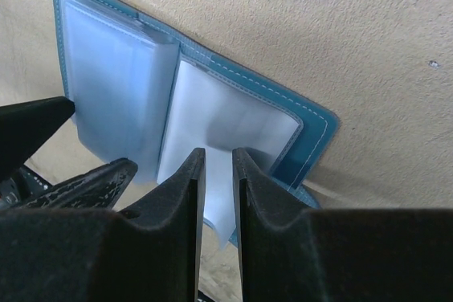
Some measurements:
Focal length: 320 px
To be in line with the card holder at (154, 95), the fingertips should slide 3 centimetres left.
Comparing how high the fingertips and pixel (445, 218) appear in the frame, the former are higher.
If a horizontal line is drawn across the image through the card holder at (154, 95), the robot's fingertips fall below it.
